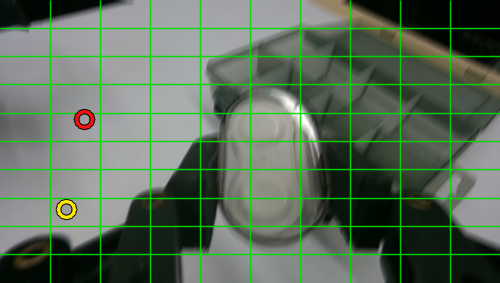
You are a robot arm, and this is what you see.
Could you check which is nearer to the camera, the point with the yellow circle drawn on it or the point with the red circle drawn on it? The point with the yellow circle drawn on it, it seems.
